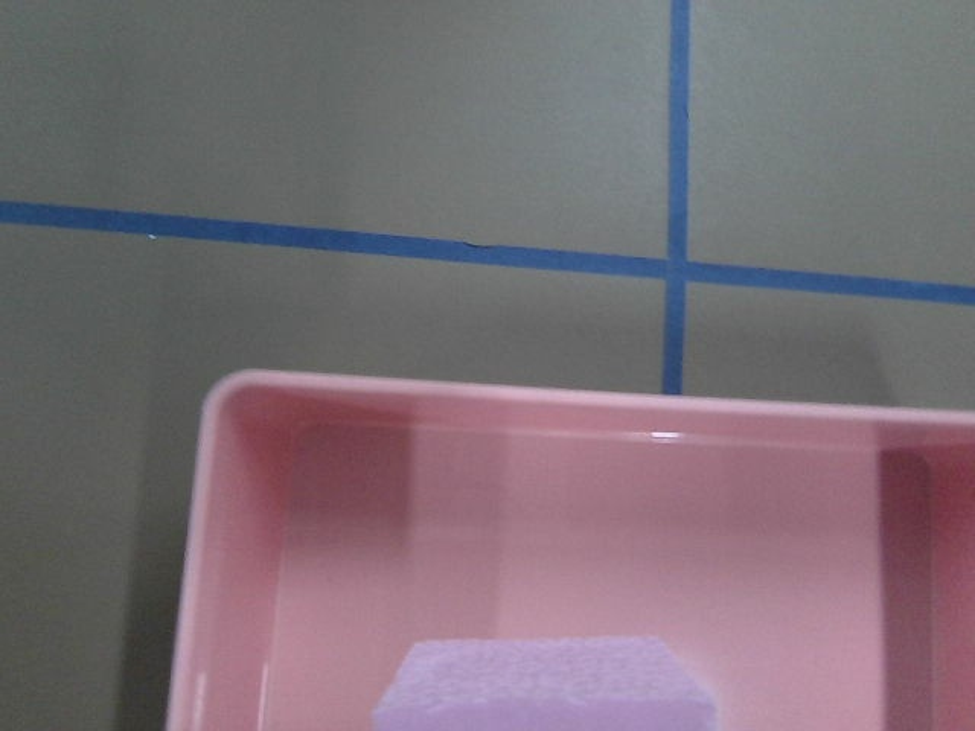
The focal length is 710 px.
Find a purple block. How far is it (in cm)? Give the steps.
Location: (594, 684)
Endpoints: (393, 683), (696, 683)
Apparent size = 696 - 393 = 303 px
True size: about 8.6 cm
Depth = focal length * true size / apparent size = 710 * 8.6 / 303 = 20.2 cm
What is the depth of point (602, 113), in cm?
35.0
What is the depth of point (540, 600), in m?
0.32
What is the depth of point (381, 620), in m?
0.31
